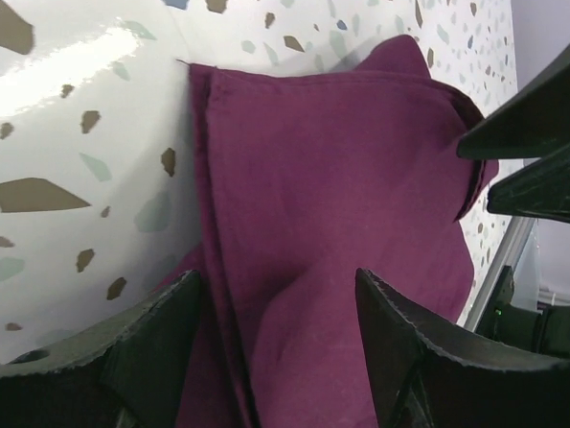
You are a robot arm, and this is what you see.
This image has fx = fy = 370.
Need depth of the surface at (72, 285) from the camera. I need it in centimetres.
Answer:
15.9
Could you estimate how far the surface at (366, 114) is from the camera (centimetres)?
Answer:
21.3
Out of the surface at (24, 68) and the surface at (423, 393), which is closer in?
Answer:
surface at (423, 393)
